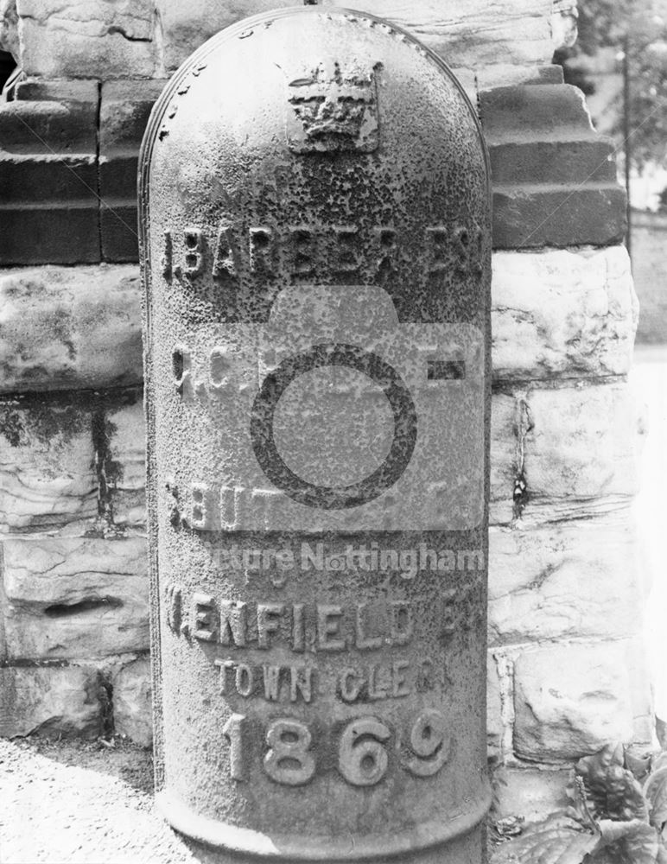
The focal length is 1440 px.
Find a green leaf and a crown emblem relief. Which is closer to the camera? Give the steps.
Green leaf: at (612, 786), depth ≈ 184.1 cm
Crown emblem relief: at (333, 110), depth ≈ 156.3 cm
Depths: 156.3 < 184.1
Answer: crown emblem relief
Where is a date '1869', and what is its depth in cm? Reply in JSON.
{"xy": [351, 748], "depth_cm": 162.9}
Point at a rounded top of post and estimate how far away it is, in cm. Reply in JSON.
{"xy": [318, 167], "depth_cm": 156.7}
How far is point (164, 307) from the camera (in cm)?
166.1
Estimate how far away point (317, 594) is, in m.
1.616
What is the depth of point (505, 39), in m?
1.883
